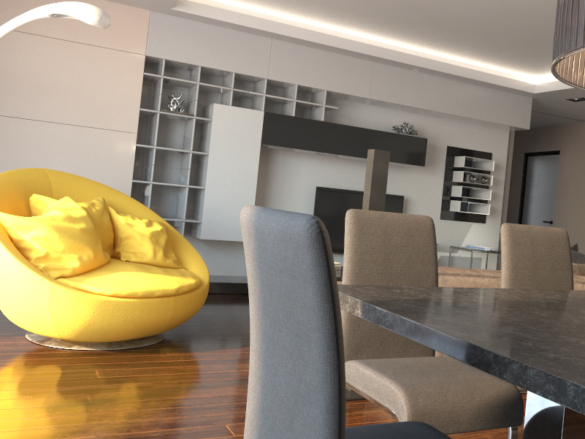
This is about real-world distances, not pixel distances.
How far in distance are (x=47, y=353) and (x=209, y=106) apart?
3.16 meters

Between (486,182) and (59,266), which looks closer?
(59,266)

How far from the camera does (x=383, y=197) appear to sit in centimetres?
332

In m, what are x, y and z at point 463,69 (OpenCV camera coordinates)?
(1.90, -1.68, 6.93)

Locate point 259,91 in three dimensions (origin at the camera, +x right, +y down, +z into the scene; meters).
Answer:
(-0.32, -1.27, 6.49)

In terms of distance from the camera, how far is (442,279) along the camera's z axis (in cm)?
334

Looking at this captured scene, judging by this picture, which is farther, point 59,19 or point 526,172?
point 526,172

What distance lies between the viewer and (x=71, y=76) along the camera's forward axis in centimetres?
573

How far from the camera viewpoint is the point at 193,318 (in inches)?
198

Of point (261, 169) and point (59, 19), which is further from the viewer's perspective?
point (261, 169)

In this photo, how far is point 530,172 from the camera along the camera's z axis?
10.2 metres

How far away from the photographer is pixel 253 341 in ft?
4.25

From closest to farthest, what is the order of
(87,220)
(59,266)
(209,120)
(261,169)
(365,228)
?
1. (365,228)
2. (59,266)
3. (87,220)
4. (209,120)
5. (261,169)

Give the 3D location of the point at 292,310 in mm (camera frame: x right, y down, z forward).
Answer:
(1, 149, 1072)

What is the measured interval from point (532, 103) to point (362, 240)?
664cm

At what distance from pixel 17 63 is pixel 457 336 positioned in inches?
208

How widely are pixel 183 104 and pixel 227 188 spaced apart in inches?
37.1

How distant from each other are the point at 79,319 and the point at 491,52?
4.82 metres

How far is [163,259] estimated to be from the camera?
447 cm

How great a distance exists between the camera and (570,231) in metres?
9.00

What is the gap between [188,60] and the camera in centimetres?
607

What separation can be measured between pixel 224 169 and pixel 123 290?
2.66m

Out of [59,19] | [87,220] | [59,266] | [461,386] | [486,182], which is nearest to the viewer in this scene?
[461,386]
